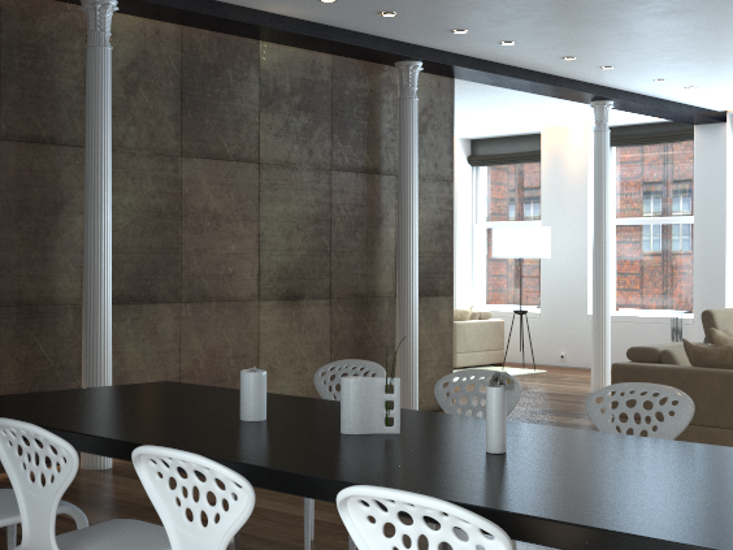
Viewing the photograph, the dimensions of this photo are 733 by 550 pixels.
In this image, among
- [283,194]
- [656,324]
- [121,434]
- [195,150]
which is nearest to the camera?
[121,434]

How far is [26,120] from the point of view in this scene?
276 inches

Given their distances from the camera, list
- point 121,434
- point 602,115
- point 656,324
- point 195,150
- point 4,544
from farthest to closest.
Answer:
point 656,324, point 602,115, point 195,150, point 4,544, point 121,434

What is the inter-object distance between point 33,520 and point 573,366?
11715 mm

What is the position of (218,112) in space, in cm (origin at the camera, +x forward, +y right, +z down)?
(813, -104, -115)

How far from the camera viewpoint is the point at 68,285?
23.7ft

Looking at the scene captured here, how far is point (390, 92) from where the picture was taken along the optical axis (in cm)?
947

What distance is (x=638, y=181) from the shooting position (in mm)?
14192

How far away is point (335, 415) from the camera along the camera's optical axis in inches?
160

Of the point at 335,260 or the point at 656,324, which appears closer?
the point at 335,260

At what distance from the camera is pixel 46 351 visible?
7126 millimetres

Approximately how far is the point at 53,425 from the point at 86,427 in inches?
4.6

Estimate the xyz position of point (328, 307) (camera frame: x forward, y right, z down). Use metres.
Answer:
(8.95, -0.30, 0.25)

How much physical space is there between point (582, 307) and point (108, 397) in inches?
410

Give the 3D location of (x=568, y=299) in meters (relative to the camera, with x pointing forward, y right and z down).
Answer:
(14.44, 2.52, 0.31)

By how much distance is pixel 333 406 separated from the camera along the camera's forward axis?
4318mm

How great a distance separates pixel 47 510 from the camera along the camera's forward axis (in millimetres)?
3178

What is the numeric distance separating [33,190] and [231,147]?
5.41ft

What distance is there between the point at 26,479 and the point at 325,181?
19.2 ft

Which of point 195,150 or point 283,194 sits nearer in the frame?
point 195,150

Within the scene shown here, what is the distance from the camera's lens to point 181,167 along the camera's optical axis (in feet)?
25.9

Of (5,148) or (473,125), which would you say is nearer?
(5,148)

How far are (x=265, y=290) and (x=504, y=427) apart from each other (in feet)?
17.5
